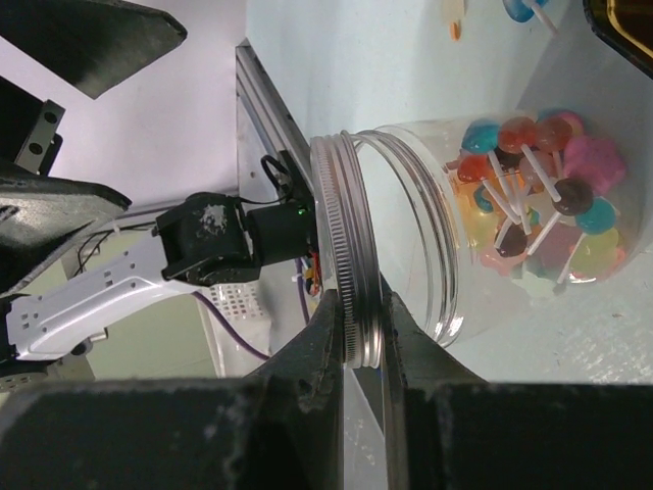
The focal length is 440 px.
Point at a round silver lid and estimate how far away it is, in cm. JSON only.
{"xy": [346, 237], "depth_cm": 12.1}
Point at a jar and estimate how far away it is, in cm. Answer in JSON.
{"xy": [482, 204], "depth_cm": 14.8}
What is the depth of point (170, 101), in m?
0.648
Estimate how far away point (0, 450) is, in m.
0.031
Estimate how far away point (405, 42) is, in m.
0.275
